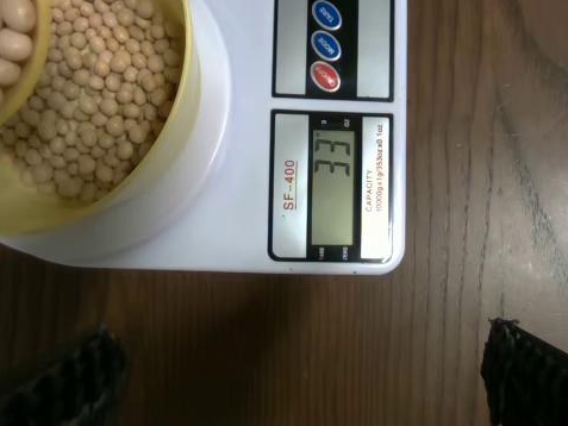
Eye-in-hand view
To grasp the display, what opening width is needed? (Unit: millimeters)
19 millimetres
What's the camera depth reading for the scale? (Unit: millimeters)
174 millimetres
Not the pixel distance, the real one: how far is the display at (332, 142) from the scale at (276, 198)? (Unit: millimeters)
36 millimetres
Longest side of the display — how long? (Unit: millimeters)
51 millimetres
